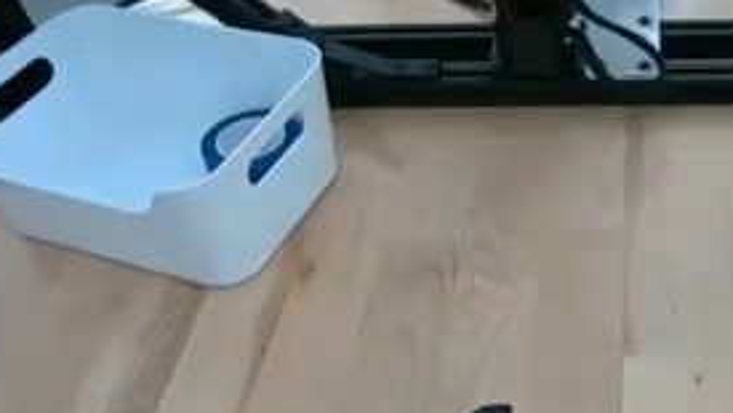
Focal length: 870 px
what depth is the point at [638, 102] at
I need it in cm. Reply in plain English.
From the viewpoint of this photo, the point at [638, 102] is 56.6 cm away.
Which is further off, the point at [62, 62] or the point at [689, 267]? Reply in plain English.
Comparing how far the point at [62, 62] and the point at [689, 267] are from the camera, the farther is the point at [62, 62].
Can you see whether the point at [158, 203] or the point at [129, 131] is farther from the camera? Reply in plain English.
Between the point at [158, 203] and the point at [129, 131], the object deeper in the scene is the point at [129, 131].
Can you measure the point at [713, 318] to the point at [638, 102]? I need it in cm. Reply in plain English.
The real-world distance between the point at [713, 318] and the point at [638, 102] is approximately 19.2 cm.
